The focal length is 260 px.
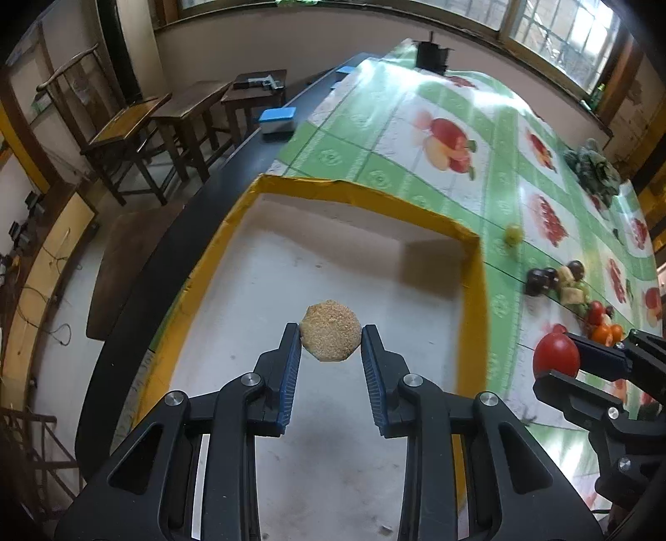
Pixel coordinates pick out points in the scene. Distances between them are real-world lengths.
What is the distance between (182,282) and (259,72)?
4.195ft

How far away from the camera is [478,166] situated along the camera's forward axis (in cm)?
26.7

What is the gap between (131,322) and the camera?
0.167m

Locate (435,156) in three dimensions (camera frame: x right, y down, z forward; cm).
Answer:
(12.0, -13.1, 25.3)

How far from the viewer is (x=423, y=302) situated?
0.194 metres

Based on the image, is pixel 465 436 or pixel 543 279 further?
pixel 543 279

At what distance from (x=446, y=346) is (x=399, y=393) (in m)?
0.126

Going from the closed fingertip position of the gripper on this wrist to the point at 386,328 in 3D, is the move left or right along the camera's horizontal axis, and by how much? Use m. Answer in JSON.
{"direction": "right", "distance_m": 0.042}

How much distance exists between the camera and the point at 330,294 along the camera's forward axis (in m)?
0.189

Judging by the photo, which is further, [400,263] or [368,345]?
[400,263]

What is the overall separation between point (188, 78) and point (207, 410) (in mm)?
1815

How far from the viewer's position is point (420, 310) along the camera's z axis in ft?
0.627

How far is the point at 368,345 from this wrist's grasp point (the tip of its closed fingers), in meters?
0.031

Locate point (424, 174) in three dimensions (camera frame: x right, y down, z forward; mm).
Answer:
(100, -103, 246)

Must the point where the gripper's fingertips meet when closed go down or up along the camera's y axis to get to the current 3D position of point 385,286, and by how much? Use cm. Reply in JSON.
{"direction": "up", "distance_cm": 2.4}

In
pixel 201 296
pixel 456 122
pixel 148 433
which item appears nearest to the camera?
pixel 148 433

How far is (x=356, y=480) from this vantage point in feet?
0.432

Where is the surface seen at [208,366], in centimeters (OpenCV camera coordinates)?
(-8.3, 6.5, 15.4)

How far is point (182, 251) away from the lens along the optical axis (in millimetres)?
199

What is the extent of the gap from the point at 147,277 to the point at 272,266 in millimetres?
119

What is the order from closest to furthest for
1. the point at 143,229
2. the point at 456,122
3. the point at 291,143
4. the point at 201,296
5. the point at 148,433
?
the point at 148,433, the point at 201,296, the point at 291,143, the point at 456,122, the point at 143,229

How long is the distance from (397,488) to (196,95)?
1.411 m

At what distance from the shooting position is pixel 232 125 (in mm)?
1029

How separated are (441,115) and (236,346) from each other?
34.5cm

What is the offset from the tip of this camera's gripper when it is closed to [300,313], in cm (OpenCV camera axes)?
(-2.1, -0.6, 4.9)

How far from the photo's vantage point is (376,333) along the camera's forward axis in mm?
111

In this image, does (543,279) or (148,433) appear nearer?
(148,433)
